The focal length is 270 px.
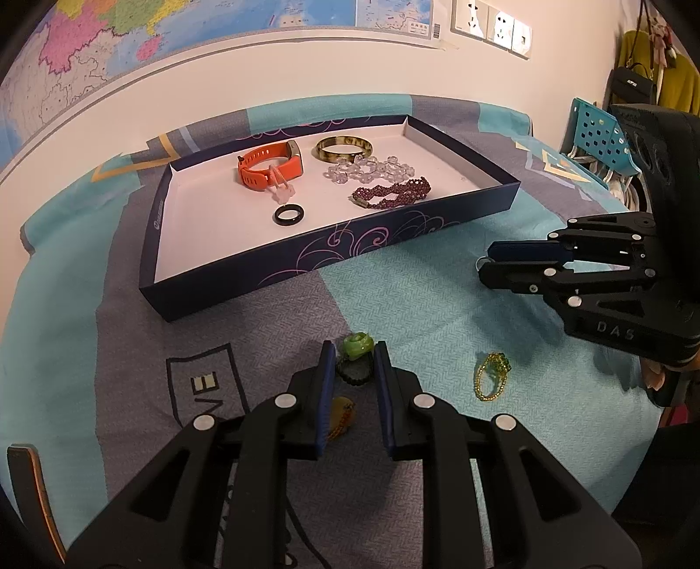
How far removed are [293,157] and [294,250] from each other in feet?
0.388

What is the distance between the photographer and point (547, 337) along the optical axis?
13.4 centimetres

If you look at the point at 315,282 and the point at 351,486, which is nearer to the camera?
the point at 351,486

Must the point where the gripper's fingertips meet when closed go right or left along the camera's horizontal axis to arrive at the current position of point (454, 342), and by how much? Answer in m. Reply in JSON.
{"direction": "right", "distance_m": 0.055}

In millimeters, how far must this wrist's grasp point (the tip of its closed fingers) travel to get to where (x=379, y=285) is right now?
46

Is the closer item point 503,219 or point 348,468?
point 348,468

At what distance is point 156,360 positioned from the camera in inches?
4.59

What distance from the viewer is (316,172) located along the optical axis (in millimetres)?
238

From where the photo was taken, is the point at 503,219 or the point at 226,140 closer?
the point at 503,219

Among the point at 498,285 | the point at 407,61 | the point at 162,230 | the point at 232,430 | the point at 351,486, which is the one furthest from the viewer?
the point at 407,61

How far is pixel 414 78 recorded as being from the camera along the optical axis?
1.112 feet

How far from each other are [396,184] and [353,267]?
10.5 centimetres

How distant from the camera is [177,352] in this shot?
12.2 centimetres

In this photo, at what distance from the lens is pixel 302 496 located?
84 mm

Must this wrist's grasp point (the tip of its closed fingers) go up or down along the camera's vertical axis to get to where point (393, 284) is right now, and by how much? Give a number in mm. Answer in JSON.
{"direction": "up", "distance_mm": 34}

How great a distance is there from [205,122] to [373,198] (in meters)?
0.252

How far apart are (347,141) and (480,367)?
0.896ft

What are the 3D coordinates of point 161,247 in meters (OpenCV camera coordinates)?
(-0.140, -0.025, 0.161)

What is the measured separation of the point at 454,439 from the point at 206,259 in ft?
0.569

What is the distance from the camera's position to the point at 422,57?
1.028 feet

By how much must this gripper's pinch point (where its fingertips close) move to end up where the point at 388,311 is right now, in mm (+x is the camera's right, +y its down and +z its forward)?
(20, -19, 16)

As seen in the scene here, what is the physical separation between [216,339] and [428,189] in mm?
199

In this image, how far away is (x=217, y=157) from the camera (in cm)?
23.6

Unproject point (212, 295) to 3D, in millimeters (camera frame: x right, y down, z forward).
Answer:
(-78, 7, 136)

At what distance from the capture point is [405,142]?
30.0cm

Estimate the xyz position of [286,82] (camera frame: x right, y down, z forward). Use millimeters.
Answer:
(-88, -269, 281)

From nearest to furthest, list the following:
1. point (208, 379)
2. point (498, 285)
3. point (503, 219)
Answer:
point (208, 379) < point (498, 285) < point (503, 219)
